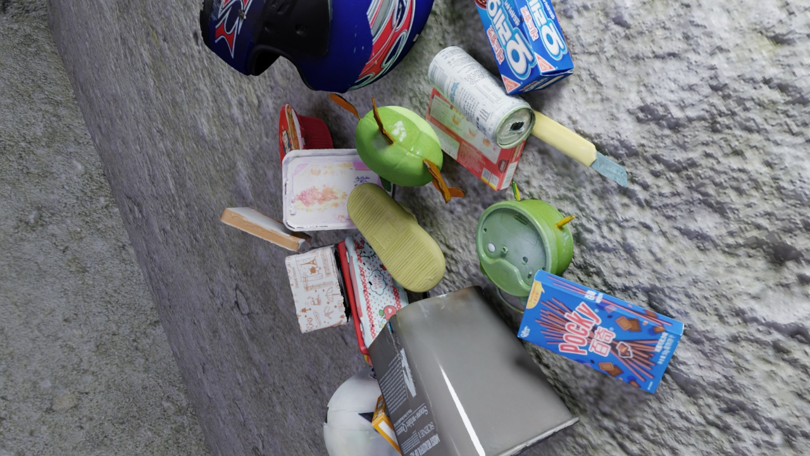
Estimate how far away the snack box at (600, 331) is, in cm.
63.2
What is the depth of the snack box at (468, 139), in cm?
74.6
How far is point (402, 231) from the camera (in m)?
0.84
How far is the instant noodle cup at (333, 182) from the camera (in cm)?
92.3
